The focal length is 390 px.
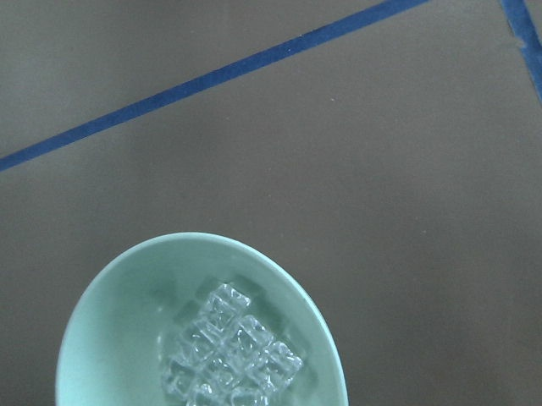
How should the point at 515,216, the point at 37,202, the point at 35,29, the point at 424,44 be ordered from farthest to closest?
the point at 35,29, the point at 37,202, the point at 424,44, the point at 515,216

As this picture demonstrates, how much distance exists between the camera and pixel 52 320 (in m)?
0.262

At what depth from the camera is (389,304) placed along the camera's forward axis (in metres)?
0.198

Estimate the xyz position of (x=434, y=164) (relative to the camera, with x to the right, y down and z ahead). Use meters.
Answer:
(0.083, -0.019, 0.200)

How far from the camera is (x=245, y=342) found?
0.676ft

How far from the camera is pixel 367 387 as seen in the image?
197 millimetres

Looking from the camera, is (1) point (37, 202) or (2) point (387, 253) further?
(1) point (37, 202)

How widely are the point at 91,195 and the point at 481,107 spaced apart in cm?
24.1

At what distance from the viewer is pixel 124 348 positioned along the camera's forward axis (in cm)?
20.7

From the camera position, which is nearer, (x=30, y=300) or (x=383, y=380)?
(x=383, y=380)

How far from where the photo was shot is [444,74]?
20.3 cm

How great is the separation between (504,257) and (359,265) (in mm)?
68

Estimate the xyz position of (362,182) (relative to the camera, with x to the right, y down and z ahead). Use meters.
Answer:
(0.049, -0.010, 0.210)

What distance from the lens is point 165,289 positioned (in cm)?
20.7

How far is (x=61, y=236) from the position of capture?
268 mm

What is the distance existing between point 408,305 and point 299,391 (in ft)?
0.228

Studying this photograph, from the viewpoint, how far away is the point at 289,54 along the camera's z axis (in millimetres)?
232

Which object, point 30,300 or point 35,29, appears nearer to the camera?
point 30,300

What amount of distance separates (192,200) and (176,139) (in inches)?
1.66

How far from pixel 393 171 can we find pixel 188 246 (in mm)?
111

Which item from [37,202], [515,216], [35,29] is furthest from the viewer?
[35,29]

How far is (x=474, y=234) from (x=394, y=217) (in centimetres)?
3.8

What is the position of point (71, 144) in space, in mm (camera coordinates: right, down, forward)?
(-141, -41, 276)
